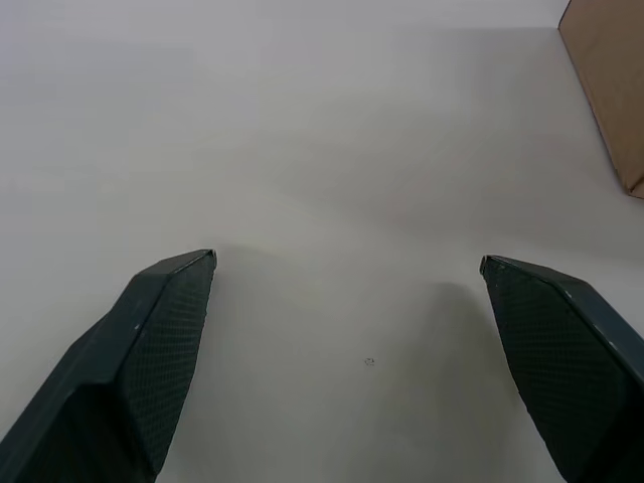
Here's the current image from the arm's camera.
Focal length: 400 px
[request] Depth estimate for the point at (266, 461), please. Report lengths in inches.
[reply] 3 inches.
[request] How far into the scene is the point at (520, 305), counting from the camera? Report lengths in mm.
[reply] 83 millimetres.
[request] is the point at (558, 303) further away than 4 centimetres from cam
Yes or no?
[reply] Yes.
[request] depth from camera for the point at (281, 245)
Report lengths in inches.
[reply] 5 inches.
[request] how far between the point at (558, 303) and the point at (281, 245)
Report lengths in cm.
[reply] 7 centimetres.
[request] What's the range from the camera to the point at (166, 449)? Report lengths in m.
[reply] 0.07 metres.
